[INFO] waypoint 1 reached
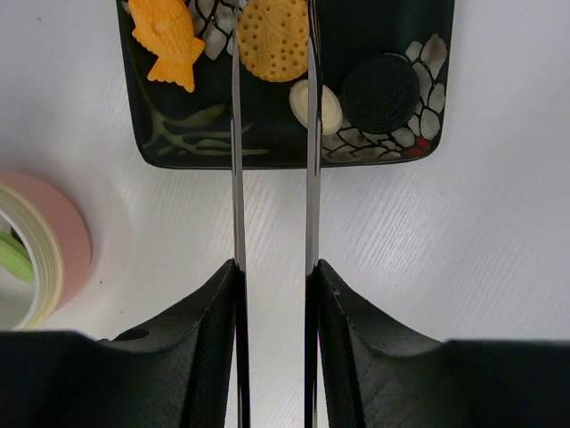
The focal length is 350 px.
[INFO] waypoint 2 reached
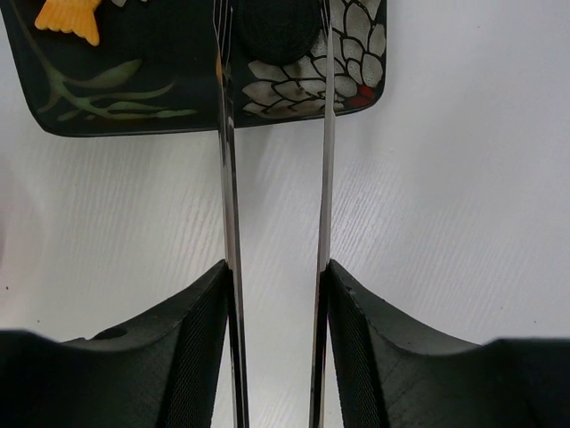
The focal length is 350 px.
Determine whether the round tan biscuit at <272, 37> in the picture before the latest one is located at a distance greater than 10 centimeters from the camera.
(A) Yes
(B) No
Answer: A
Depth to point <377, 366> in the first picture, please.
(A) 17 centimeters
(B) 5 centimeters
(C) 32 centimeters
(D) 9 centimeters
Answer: B
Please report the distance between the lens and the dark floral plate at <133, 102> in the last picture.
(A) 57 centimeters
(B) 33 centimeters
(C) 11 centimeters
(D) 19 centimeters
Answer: D
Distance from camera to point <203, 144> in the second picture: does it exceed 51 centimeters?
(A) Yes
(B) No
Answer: B
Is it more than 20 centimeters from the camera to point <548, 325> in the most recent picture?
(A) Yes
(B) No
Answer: A
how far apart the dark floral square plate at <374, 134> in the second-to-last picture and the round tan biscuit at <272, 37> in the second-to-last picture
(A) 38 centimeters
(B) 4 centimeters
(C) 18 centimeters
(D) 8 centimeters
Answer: D
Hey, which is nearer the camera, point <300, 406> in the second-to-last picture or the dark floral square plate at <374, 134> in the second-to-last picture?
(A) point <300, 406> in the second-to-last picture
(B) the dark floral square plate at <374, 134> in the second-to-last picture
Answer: B
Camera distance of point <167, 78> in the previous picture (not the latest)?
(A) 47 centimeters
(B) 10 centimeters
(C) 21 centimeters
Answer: C
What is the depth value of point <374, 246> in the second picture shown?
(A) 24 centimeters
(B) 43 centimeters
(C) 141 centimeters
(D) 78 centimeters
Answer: A
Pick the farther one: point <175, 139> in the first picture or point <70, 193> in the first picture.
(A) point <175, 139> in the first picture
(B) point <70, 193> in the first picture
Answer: B
